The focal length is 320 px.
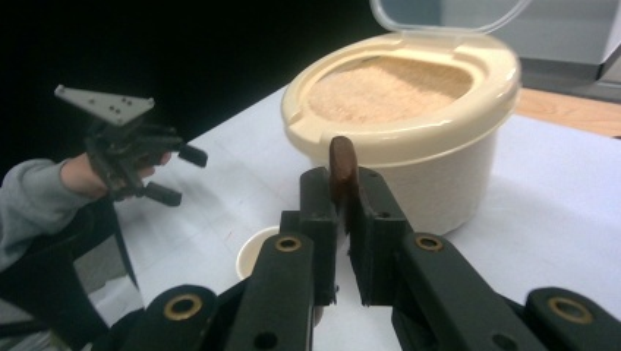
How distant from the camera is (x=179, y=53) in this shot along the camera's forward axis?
1.052 meters

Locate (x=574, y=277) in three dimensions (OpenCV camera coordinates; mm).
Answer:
(212, 81, 252)

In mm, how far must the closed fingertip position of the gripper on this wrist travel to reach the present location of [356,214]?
23

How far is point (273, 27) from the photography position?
120.3 cm

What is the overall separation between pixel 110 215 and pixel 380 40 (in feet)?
1.530

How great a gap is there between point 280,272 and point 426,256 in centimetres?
3.1

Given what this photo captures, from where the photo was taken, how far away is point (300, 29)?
1275mm

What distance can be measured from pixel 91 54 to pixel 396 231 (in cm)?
112.6

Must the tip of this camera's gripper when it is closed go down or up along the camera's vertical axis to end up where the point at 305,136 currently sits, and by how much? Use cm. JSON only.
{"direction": "up", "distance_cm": 3.9}

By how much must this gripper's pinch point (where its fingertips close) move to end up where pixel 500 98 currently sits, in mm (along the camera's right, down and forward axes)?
(123, -62, 106)

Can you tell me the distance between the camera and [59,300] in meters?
0.472

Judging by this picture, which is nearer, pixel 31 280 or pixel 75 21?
pixel 31 280

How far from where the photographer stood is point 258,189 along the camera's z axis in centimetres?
45.4

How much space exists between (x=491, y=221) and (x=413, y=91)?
0.485 feet

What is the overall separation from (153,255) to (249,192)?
14.8 centimetres

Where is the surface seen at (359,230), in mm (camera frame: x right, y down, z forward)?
(14, 15, 86)

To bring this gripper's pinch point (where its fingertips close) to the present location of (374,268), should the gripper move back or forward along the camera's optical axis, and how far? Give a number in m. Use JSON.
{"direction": "back", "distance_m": 0.032}

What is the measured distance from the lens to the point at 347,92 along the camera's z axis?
11.11 inches

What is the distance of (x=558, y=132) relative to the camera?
1.217ft

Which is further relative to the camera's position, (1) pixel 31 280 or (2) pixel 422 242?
(1) pixel 31 280

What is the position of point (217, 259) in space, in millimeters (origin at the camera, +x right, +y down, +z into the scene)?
(-108, 99, 375)

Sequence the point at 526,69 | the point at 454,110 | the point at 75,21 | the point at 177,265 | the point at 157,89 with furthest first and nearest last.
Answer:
the point at 526,69 > the point at 157,89 > the point at 75,21 > the point at 177,265 > the point at 454,110

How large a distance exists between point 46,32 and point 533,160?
44.69 inches

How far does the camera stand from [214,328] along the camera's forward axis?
0.184 feet

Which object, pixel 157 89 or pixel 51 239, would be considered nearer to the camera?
pixel 51 239

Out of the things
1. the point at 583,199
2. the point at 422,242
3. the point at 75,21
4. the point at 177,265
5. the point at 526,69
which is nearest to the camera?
the point at 422,242

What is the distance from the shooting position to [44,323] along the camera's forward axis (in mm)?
474
